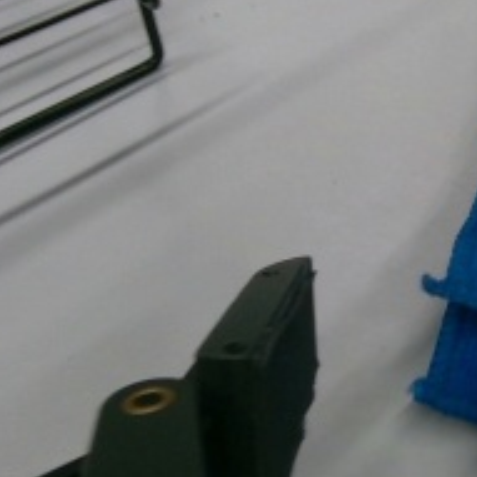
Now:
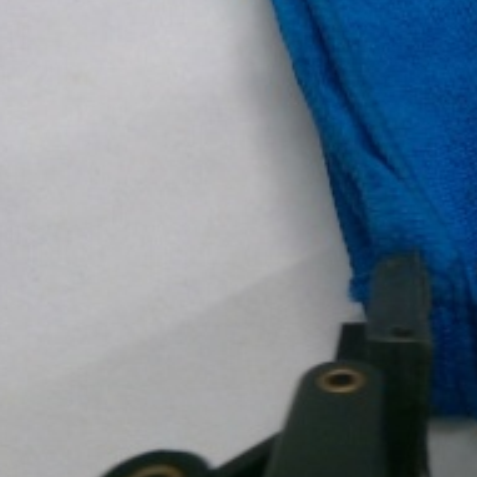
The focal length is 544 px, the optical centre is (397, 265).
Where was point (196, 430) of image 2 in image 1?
out of view
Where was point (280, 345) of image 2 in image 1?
out of view
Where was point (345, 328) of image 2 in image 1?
on the gripper
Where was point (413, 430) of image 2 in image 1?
on the gripper
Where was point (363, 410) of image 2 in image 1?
on the gripper
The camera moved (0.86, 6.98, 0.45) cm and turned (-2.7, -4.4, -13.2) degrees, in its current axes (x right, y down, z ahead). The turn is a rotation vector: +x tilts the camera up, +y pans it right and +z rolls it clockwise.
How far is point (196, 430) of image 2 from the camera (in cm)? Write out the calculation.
In image 1: out of view, so can't triangulate
Depth by eye ≈ 10.6 cm
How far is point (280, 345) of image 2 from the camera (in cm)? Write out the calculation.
In image 1: out of view, so can't triangulate
Depth by eye ≈ 11.5 cm
